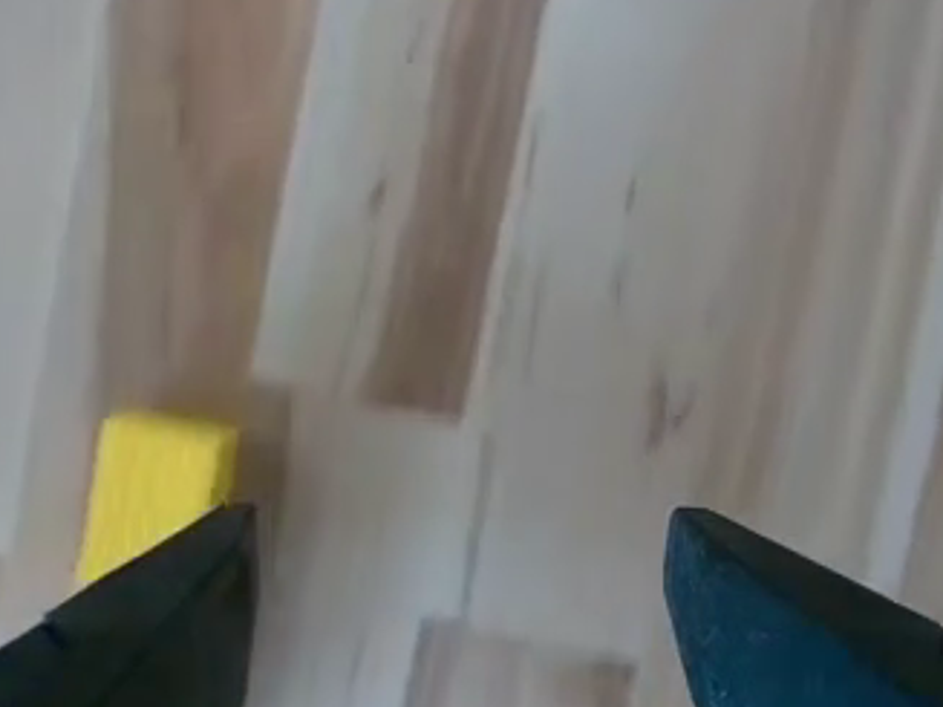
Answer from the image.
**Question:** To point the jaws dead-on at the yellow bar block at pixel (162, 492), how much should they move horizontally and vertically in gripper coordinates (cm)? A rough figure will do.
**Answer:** The in-plane displacement from the gripper axis to the yellow bar block at pixel (162, 492) amounts to 5 centimeters to the left and 2 centimeters down.

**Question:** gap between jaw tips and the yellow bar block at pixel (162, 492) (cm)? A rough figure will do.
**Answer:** Around 9 centimeters to the yellow bar block at pixel (162, 492).

